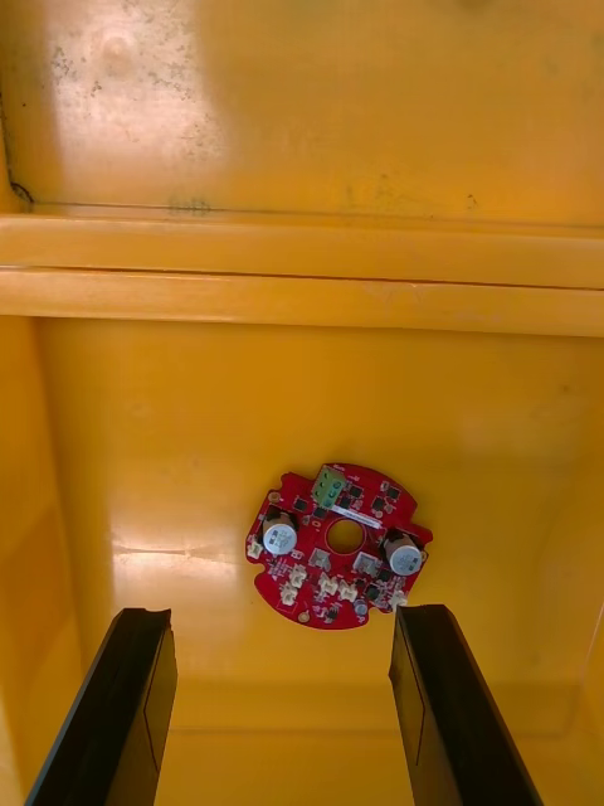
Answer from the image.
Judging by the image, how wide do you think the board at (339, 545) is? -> 0.090 m.
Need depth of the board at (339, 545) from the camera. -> 0.257 m.
